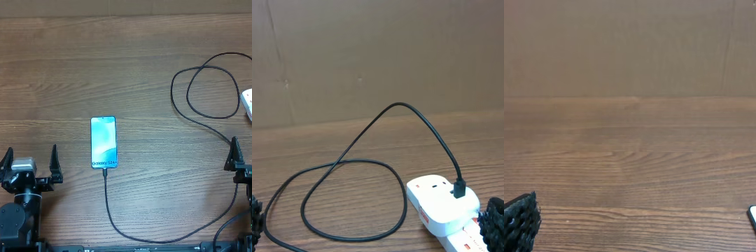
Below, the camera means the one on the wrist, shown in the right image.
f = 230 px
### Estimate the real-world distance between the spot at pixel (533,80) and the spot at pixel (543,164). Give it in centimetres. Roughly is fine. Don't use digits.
thirty-three centimetres

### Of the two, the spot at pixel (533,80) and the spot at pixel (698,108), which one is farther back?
the spot at pixel (533,80)

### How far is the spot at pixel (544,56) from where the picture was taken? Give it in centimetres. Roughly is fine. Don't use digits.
sixty centimetres

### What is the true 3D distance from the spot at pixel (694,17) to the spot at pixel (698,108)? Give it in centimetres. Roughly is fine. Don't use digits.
twenty-one centimetres

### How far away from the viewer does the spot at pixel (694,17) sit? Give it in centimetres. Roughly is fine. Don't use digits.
fifty-two centimetres

